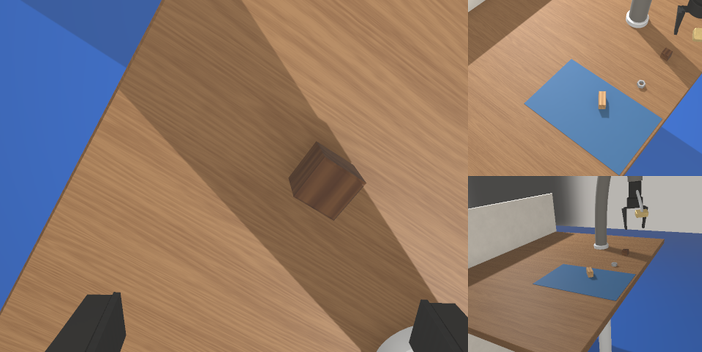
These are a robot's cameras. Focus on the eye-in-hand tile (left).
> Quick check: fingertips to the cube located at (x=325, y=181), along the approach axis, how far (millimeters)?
116 mm
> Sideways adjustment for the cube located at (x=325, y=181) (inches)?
Right: 1.7 in
